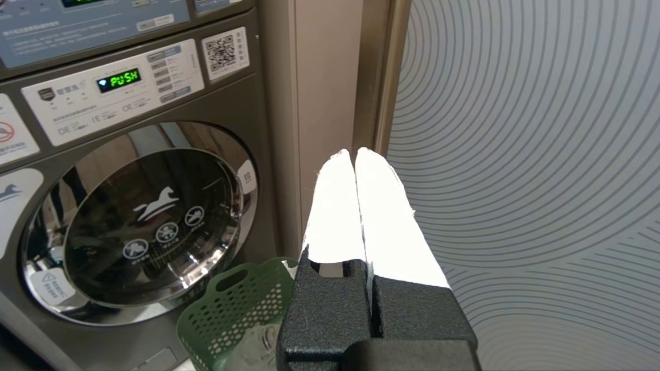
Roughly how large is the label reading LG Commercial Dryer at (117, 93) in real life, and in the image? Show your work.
Real span: about 27.3 cm
Edge pixels: (37, 117), (199, 70)
Span in pixels = sqrt((199 - 37)^2 + (117 - 70)^2) = 169 px
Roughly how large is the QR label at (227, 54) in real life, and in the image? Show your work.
Real span: about 7.8 cm
Edge pixels: (221, 34), (233, 72)
Span in pixels = sqrt((233 - 221)^2 + (72 - 34)^2) = 40 px
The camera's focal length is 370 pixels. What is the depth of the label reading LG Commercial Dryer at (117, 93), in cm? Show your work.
Distance = focal length * real span / span in pixels = 370 * 27.3 / 169 = 59.8 cm
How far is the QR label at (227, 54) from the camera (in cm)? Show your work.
Distance = focal length * real span / span in pixels = 370 * 7.8 / 40 = 72.2 cm
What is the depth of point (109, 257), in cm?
78.2
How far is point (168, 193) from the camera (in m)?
0.820
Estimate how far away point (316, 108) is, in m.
0.982
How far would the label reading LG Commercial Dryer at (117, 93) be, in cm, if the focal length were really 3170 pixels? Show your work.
Distance = focal length * real span / span in pixels = 3170 * 27.3 / 169 = 512.1 cm
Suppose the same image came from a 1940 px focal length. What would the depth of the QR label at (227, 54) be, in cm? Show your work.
Distance = focal length * real span / span in pixels = 1940 * 7.8 / 40 = 378.3 cm
